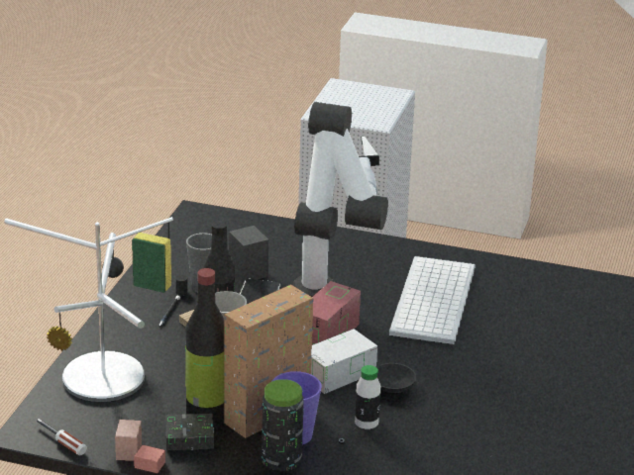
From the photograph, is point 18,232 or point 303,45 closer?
point 18,232

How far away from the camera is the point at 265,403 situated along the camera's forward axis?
2.872 metres

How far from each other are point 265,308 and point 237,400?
17.8cm

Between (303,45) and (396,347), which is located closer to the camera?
(396,347)

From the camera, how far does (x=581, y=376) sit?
10.537 ft

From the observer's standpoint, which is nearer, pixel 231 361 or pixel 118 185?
pixel 231 361

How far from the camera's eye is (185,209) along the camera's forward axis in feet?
12.293

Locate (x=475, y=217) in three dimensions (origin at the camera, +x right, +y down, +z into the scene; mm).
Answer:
(504, -64, 5311)

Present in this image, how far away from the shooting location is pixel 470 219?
5.320 m

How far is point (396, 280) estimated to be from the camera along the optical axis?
11.494 ft

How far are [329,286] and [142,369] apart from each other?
1.365ft

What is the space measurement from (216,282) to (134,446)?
444 millimetres

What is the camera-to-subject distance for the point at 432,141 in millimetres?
5228

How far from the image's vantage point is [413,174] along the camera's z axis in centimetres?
530.4

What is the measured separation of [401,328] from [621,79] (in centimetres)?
334.6

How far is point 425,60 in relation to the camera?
5.106 metres

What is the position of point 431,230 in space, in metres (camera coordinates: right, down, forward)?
(0.365, -0.024, 5.343)
